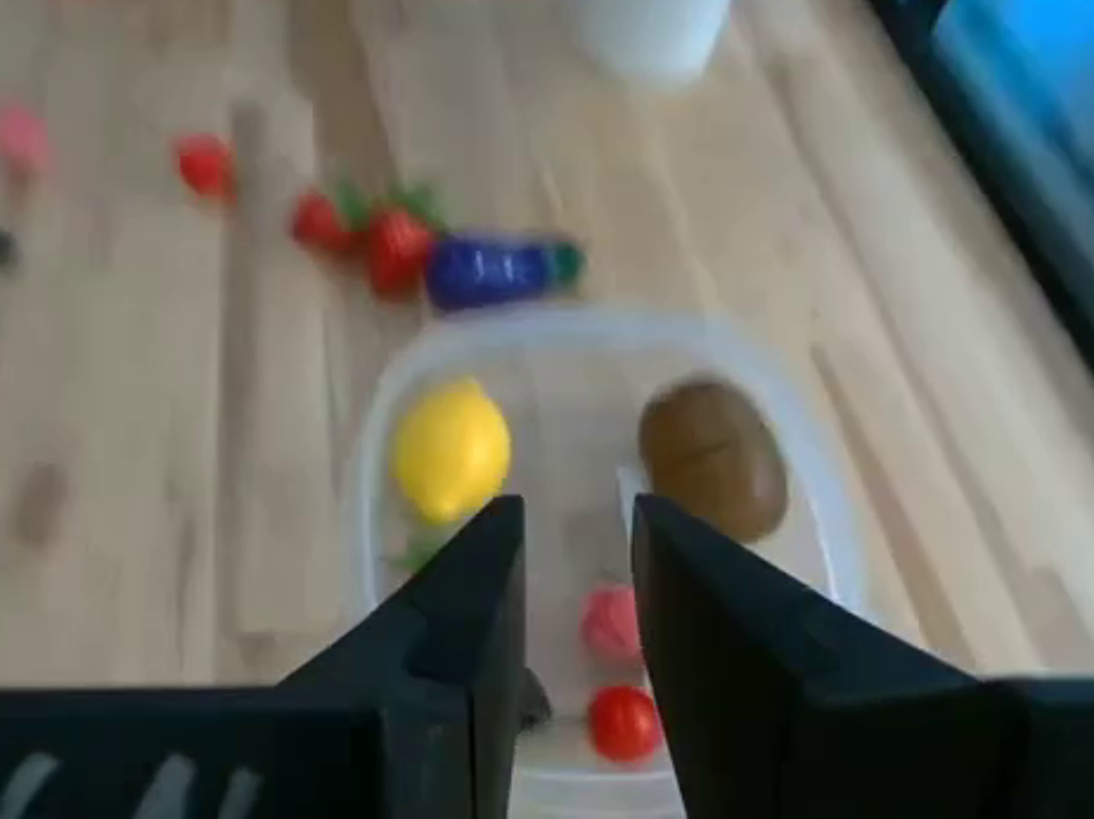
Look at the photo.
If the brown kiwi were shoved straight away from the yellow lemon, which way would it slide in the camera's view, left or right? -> right
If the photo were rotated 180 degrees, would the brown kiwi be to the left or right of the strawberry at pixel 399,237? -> left
